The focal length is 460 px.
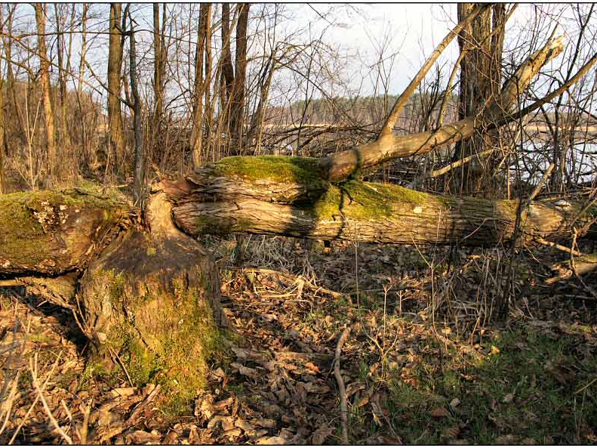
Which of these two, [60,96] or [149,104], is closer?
[149,104]

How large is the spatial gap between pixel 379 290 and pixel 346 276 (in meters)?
0.64

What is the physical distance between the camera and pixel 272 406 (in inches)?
123

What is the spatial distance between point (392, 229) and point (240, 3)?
15.3ft

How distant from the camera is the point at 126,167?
934 centimetres

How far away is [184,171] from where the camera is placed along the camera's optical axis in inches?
251

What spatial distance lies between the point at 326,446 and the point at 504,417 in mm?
1261

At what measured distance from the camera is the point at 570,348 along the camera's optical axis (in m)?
3.74

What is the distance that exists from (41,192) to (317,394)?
2497 mm

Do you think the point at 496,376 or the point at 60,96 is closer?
the point at 496,376

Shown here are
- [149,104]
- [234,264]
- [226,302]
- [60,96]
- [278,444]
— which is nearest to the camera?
[278,444]

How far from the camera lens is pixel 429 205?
4.13m

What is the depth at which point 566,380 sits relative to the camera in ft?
11.0

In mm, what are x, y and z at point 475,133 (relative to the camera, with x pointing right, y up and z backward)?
(2136, 1095, -5479)

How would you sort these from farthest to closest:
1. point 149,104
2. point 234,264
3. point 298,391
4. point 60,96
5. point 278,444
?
point 60,96, point 149,104, point 234,264, point 298,391, point 278,444

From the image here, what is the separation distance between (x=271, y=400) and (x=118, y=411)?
998mm

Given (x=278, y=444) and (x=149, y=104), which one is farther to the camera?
(x=149, y=104)

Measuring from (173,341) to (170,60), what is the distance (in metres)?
4.74

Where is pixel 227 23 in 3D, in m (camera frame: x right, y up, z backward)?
(-1.08, 3.06, -7.01)

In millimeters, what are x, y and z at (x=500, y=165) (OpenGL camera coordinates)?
(1897, 547, -4259)

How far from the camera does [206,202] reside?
12.2 ft

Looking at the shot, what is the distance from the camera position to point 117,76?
1075cm

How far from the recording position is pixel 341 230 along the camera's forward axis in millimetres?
3936
